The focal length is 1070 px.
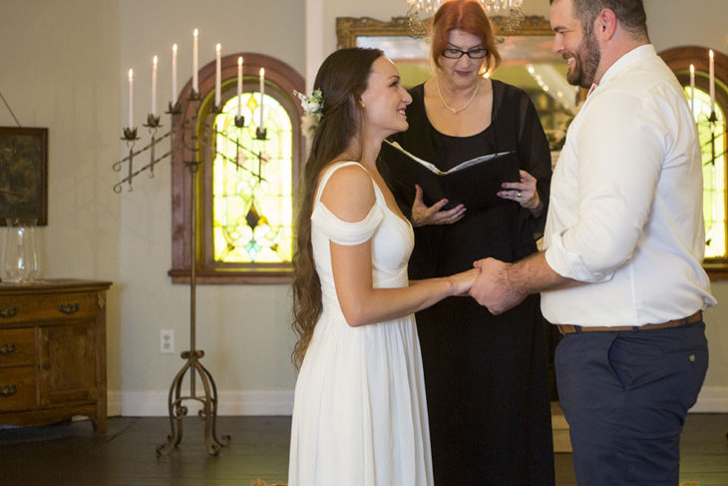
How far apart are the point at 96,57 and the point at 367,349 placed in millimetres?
4251

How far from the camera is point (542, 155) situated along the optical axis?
3.25 metres

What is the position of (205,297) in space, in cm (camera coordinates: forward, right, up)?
(619, -91, -31)

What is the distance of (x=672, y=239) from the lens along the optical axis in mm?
2143

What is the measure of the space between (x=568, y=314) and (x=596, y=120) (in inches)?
16.7

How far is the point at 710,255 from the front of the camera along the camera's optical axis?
20.0ft

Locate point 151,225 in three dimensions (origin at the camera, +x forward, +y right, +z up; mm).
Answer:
(6171, -1218, 104)

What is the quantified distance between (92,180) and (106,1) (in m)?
1.03

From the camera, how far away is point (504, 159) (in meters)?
2.86

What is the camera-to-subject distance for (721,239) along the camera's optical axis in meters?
6.07

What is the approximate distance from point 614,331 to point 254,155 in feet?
11.9

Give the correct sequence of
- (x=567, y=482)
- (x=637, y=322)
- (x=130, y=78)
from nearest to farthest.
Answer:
(x=637, y=322) → (x=567, y=482) → (x=130, y=78)

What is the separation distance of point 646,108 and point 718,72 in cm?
415

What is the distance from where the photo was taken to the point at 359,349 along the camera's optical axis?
2.34m

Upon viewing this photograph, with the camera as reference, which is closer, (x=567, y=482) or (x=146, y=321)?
(x=567, y=482)

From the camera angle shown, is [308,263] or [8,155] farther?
[8,155]

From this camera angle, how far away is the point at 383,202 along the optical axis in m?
2.39

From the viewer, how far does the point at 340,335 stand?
2.35 meters

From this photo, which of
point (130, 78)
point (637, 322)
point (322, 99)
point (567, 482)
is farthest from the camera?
point (130, 78)

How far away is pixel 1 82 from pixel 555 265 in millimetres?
4559

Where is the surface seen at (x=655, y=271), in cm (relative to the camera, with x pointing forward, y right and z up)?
(215, 59, -6)

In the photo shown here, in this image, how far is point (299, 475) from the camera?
2.37 m

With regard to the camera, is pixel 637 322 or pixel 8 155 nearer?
pixel 637 322
